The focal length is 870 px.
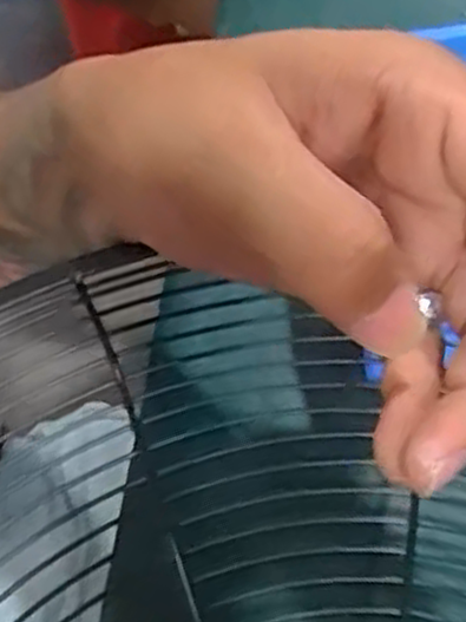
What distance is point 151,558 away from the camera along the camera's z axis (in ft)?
1.113

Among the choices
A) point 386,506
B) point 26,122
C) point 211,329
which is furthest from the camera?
point 211,329

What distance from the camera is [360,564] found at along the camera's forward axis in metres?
0.315

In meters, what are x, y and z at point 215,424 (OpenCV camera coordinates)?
(-0.006, 0.045, 0.352)

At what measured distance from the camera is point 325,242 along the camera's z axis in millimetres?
181

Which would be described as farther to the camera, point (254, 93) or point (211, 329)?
point (211, 329)

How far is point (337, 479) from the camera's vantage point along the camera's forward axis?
33.2 cm

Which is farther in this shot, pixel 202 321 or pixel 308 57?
pixel 202 321

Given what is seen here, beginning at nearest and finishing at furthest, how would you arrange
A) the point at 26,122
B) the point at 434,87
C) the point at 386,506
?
the point at 434,87 → the point at 26,122 → the point at 386,506

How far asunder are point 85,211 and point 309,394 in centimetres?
12.3

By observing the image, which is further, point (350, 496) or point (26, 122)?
point (350, 496)

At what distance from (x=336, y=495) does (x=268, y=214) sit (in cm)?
17.4

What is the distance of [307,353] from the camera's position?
353 mm

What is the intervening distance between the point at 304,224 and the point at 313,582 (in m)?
0.178

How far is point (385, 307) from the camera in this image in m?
0.195

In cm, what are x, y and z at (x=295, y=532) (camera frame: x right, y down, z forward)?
(2.4, 8.3, 32.8)

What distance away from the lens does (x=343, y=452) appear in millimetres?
334

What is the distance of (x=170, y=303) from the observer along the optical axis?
14.56 inches

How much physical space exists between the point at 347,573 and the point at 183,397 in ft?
0.316

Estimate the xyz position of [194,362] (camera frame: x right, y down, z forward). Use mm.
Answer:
(-15, 21, 361)

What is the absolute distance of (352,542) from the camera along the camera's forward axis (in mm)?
320

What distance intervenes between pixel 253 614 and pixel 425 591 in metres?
0.062
